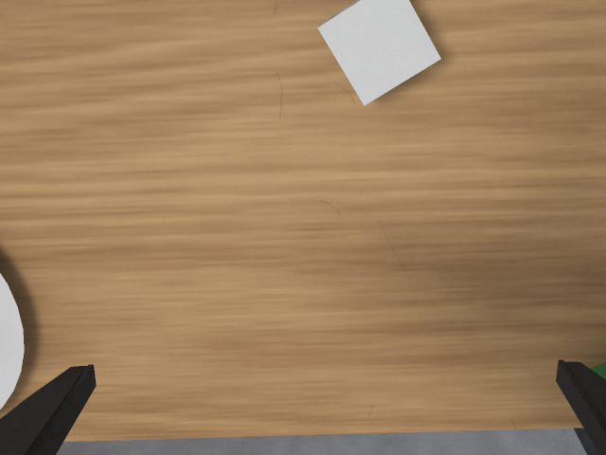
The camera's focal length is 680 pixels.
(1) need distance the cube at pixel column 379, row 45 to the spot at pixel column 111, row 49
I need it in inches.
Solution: ~5.4 inches
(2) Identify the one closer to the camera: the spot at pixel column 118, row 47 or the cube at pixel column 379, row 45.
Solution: The nearer one is the cube at pixel column 379, row 45.
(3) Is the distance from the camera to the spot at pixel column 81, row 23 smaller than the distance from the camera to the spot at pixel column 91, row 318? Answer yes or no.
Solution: yes
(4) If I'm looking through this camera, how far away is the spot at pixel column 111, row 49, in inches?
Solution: 13.5 inches, roughly.
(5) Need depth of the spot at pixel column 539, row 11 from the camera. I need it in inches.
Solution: Depth: 12.8 inches.
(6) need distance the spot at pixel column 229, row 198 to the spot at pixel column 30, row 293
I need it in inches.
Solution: Close to 5.0 inches.
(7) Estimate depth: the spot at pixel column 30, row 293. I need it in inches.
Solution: Roughly 15.4 inches from the viewpoint.
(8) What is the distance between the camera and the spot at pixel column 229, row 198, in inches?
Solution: Approximately 14.4 inches.
